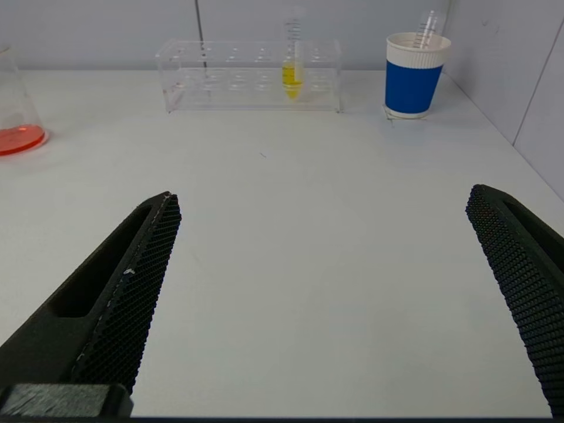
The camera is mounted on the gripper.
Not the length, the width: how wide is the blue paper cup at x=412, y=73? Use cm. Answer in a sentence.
My estimate is 6.3 centimetres.
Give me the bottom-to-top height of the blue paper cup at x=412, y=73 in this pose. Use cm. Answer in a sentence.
It stands 8.9 centimetres high.
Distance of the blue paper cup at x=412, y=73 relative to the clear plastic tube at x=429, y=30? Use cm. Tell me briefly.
Close to 24.2 centimetres.
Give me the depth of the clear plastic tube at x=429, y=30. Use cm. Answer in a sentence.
I'd say 63.6 centimetres.
